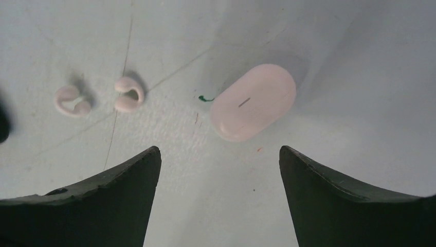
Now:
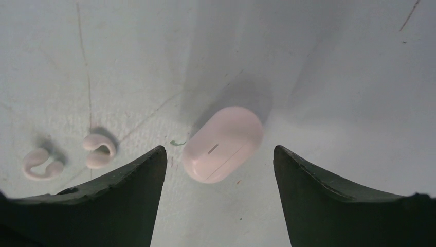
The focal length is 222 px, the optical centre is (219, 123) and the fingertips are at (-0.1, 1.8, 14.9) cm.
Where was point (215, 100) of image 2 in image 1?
[252, 57]
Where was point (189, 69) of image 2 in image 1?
[232, 21]
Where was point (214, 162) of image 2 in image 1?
[241, 117]
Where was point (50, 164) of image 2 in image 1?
[78, 103]
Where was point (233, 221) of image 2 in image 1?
[246, 191]
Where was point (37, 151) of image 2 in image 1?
[69, 87]
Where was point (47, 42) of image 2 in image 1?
out of view
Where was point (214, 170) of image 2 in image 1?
[240, 127]
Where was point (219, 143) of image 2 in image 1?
[250, 98]
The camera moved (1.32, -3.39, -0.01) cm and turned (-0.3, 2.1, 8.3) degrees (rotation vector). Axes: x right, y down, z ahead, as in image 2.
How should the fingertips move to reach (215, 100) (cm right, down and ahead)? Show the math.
In image 1: (252, 57)
Lens distortion: small
Without the rotation = (252, 57) rotated by (0.3, -2.1, -8.3) degrees = (234, 53)
Shift in y = 53 - 100 = -47 px
Pixels from centre = 53 - 123 = -70 px
Depth = (focal length * move down - pixels from centre * move ahead) / shift = (222 * (-3.39) - (-70) * (-0.01)) / (-47) = (-752.58 - 0.7) / (-47) = -753.28 / (-47) = 16.0 cm
Right of the camera = (x - centre x) * depth / focal length = (215 - 219) * 16.0 / 222 = -0.3 cm
Down from the camera = (y - centre y) * depth / focal length = (100 - 123) * 16.0 / 222 = -1.7 cm
From the fingertips = (right, down, depth) - fingertips = (-0.3, -1.7, 16.0) - (-0.1, 1.8, 14.9) = (-0.2, -3.5, 1.1) cm
Is that point where the fingertips would close? no
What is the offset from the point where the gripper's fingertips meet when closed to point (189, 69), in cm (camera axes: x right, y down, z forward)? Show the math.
In image 1: (232, 21)
Lens distortion: small
Without the rotation = (232, 21) rotated by (0.3, -2.1, -8.3) degrees = (209, 19)
Shift in y = 19 - 69 = -50 px
Pixels from centre = 19 - 123 = -104 px
Depth = (focal length * move down - pixels from centre * move ahead) / shift = (222 * (-3.39) - (-104) * (-0.01)) / (-50) = (-752.58 - 1.04) / (-50) = -753.62 / (-50) = 15.1 cm
Right of the camera = (x - centre x) * depth / focal length = (189 - 219) * 15.1 / 222 = -2.0 cm
Down from the camera = (y - centre y) * depth / focal length = (69 - 123) * 15.1 / 222 = -3.7 cm
From the fingertips = (right, down, depth) - fingertips = (-2.0, -3.7, 15.1) - (-0.1, 1.8, 14.9) = (-1.9, -5.5, 0.2) cm
Is that point where the fingertips would close? no
